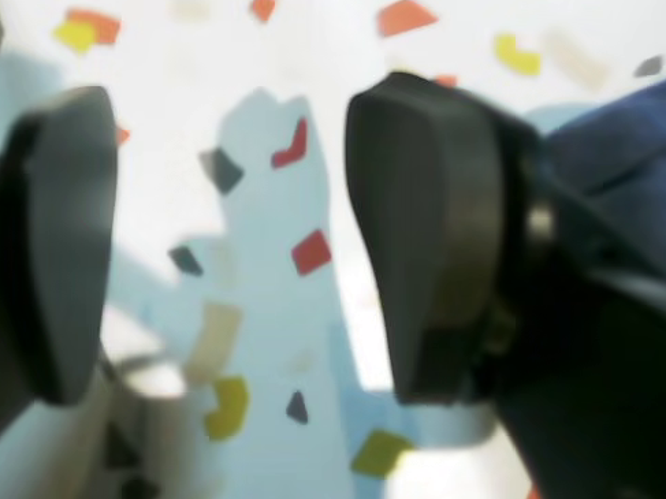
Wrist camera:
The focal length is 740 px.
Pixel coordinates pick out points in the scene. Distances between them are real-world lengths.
* **point (438,453) to point (322,28) straight line:** 3.7 inches
* **viewer distance to point (512,64):** 6.5 inches
* **range to point (562,446):** 3.4 inches
* **d(point (512,64), point (248,382)):** 3.5 inches
* **spatial distance point (542,204) to point (454,162):** 0.4 inches
* **farther of point (542,204) and point (322,28):** Point (322,28)
* **camera-to-point (454,162) distance:** 3.3 inches
* **depth reading for point (248,382):** 6.0 inches
